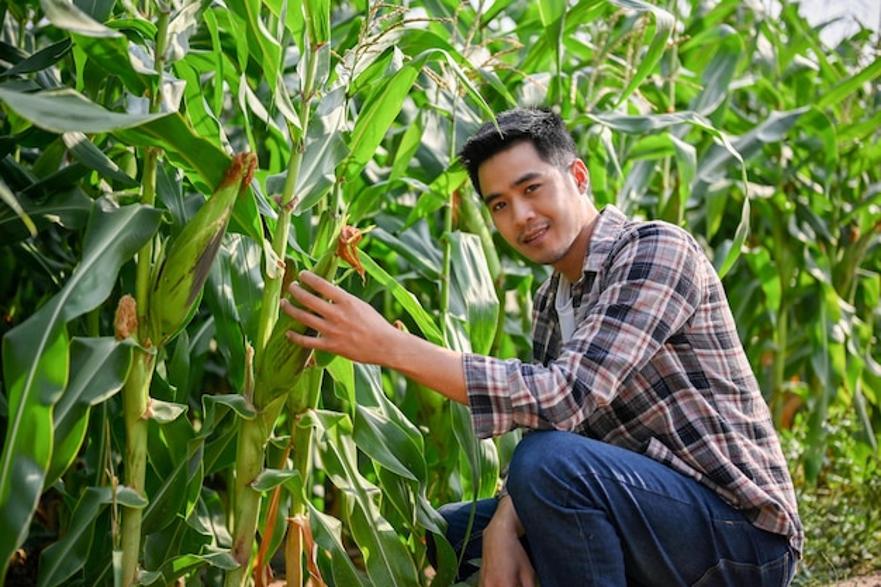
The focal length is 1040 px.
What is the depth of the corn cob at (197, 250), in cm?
152.6
